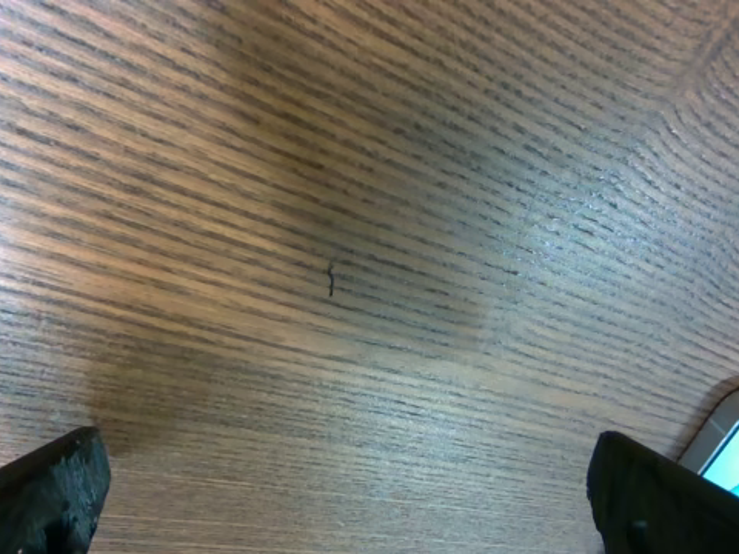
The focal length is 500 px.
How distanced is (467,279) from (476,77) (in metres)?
0.038

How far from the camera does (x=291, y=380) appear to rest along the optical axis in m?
0.102

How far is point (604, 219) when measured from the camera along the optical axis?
101mm

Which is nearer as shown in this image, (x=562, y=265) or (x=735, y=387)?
(x=562, y=265)

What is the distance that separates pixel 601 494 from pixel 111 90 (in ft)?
0.348

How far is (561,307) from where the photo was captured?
0.360ft

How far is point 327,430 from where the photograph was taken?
11.1 cm

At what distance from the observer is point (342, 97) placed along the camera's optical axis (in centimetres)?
7.7

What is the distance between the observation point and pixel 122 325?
8.7cm

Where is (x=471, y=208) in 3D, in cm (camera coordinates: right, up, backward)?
(1.9, 1.2, -9.2)

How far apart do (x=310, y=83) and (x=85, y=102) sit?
0.104ft

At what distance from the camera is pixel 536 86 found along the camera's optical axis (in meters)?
0.083

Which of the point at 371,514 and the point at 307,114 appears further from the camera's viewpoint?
the point at 371,514

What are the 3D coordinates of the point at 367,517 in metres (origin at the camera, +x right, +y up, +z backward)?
(-0.001, -0.064, -0.131)

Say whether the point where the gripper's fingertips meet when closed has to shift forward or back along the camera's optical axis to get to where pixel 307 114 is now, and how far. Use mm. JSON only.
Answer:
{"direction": "back", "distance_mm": 19}

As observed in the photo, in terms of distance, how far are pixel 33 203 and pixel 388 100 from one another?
56mm

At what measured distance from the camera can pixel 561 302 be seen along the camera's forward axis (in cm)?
10.9

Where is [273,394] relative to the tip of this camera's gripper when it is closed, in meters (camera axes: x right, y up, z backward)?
(-0.016, 0.010, -0.007)

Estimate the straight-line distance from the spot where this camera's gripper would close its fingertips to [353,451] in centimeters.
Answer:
2.3

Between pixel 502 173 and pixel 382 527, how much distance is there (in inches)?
3.93

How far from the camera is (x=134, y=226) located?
0.078 metres

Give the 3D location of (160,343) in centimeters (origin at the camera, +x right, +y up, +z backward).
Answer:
(-3.8, -1.2, -9.0)

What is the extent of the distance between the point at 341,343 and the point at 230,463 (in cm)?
3.9

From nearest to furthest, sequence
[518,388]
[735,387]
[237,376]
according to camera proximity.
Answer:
[237,376] < [518,388] < [735,387]

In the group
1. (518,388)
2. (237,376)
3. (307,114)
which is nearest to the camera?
(307,114)

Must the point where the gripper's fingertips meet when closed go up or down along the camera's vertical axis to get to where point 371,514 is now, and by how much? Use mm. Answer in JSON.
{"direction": "down", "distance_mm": 29}

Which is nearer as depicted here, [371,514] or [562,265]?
[562,265]
